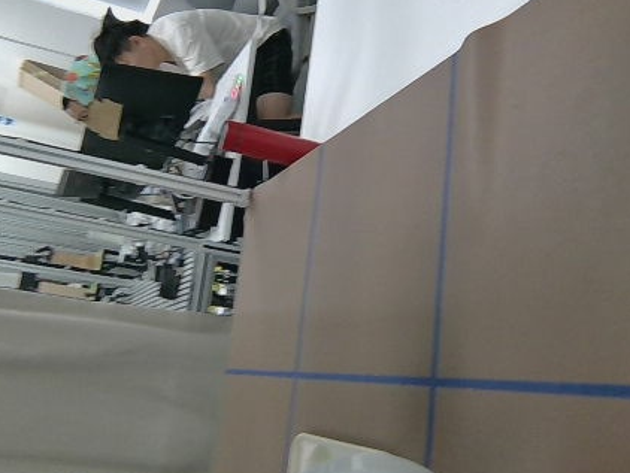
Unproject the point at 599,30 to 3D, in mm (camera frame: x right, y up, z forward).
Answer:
(259, 188, 628)

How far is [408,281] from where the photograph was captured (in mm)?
859

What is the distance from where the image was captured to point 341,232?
107.2 cm

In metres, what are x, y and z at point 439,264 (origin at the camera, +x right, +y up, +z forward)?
(0.144, -0.033, 0.802)

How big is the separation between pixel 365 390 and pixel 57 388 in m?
1.265

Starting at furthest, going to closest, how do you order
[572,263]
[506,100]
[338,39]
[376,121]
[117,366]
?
[117,366], [338,39], [376,121], [506,100], [572,263]

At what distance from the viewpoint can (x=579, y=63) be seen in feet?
2.111

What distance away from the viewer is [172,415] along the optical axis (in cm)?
199.1

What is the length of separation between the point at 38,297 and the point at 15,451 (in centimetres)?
40.8

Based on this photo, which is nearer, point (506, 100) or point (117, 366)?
point (506, 100)

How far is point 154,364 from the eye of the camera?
1.992 metres

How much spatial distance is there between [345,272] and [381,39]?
536 millimetres

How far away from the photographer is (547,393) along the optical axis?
60.8 centimetres

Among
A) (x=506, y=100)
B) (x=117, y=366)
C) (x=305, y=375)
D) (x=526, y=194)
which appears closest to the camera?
(x=526, y=194)

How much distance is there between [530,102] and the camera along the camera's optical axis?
27.61 inches

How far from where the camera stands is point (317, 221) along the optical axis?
1171 millimetres

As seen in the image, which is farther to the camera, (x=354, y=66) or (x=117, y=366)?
(x=117, y=366)

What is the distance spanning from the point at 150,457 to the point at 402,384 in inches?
52.37

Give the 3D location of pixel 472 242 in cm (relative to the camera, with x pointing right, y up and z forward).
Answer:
(17.1, -0.6, 75.1)

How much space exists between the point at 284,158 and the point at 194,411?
93.1cm

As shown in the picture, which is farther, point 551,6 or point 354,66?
point 354,66

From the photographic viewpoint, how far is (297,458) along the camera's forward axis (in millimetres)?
1047

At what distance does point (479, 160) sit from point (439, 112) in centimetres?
12.7
